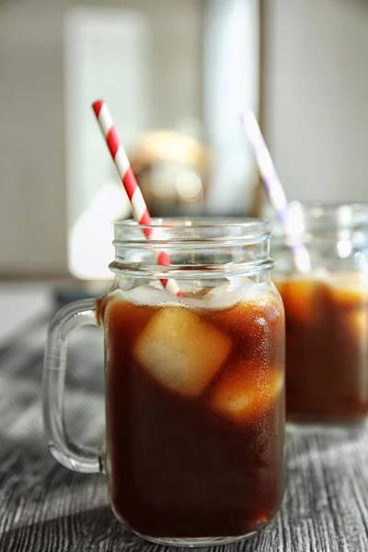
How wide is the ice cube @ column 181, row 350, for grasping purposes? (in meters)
Around 0.033 m
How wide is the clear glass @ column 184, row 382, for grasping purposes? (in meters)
Around 0.095 m
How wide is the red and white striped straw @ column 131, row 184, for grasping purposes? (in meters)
Around 0.006 m
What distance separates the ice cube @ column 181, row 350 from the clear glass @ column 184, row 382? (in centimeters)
Around 1.2 cm
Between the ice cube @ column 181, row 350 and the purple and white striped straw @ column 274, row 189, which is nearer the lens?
The ice cube
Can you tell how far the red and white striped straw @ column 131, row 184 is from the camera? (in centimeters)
Around 47.8 cm
